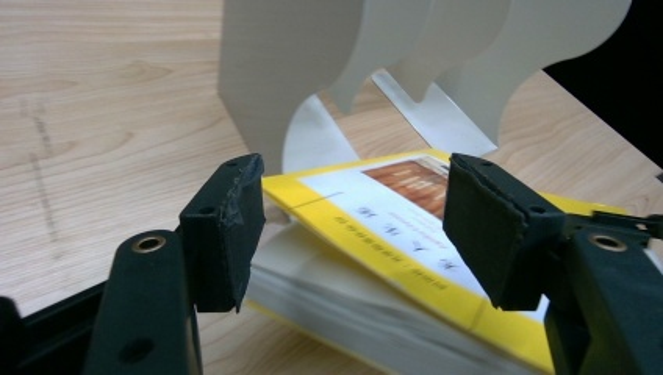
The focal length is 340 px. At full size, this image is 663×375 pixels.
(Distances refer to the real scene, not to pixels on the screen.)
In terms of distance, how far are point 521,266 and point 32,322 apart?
0.10m

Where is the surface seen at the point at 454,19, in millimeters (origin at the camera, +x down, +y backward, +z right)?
(-137, -274, 99)

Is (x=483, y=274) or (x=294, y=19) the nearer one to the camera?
(x=483, y=274)

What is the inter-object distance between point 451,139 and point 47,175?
325mm

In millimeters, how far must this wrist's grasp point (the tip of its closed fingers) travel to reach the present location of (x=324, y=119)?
201

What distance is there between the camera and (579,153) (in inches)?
16.35

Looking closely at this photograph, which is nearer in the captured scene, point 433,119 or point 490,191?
point 490,191

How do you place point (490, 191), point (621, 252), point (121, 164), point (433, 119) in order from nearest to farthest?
1. point (621, 252)
2. point (490, 191)
3. point (121, 164)
4. point (433, 119)

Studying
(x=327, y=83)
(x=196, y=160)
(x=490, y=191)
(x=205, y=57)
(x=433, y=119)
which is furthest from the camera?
(x=433, y=119)

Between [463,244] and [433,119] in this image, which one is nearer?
[463,244]

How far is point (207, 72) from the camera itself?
0.951ft

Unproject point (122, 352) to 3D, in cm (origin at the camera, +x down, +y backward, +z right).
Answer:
(2.4, -4.8, -3.0)

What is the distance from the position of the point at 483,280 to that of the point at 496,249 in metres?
0.01

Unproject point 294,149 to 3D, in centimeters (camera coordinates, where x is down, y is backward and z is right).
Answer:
(-3.0, -26.9, -2.9)

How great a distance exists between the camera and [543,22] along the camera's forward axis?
295 millimetres

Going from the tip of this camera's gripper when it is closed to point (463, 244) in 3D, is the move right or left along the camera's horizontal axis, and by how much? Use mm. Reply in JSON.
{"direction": "right", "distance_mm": 35}

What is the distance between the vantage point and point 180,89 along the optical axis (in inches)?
10.58

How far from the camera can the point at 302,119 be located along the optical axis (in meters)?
0.29

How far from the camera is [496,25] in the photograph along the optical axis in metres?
0.25

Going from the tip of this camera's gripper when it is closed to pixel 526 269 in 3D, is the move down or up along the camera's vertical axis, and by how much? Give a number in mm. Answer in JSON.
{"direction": "down", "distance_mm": 24}

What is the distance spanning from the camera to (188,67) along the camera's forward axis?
28.6 cm

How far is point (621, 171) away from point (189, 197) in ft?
1.65

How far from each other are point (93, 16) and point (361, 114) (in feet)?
0.81

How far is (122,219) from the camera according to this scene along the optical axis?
19.6 centimetres

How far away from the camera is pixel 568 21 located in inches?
11.05

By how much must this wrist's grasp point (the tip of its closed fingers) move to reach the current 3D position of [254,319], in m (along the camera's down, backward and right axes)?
(0.078, -0.079, -0.048)

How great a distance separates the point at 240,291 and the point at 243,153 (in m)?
0.18
